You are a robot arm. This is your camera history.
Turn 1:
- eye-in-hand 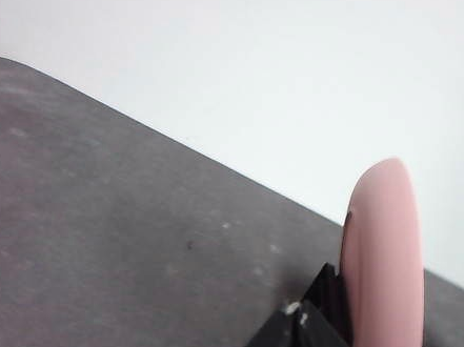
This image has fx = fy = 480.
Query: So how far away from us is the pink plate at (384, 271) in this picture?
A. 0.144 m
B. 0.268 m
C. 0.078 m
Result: B
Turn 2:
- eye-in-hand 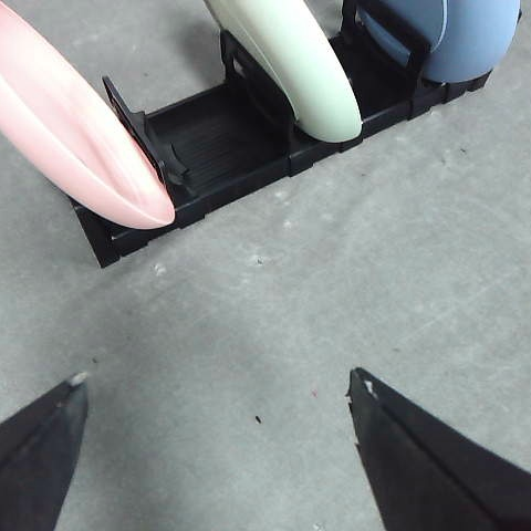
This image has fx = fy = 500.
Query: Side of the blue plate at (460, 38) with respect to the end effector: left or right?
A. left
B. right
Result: B
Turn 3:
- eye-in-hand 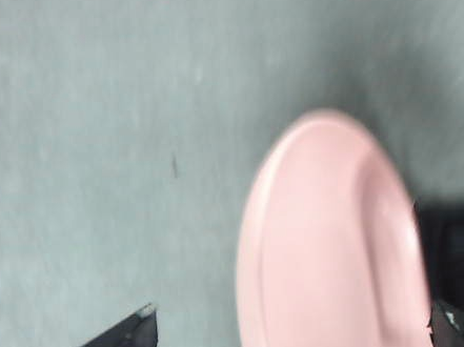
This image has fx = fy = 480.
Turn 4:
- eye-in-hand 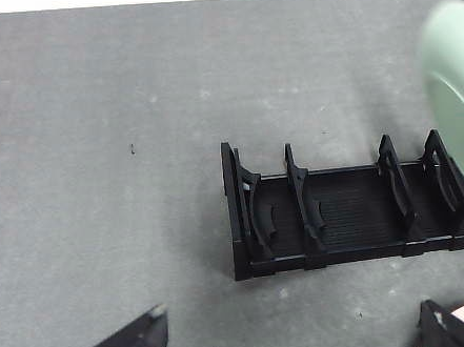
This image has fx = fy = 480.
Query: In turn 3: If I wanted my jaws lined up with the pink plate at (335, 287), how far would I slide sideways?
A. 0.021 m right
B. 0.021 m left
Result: A
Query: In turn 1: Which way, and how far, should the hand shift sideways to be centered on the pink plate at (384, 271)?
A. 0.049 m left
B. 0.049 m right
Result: B
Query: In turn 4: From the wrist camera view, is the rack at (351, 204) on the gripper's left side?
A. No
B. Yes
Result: A
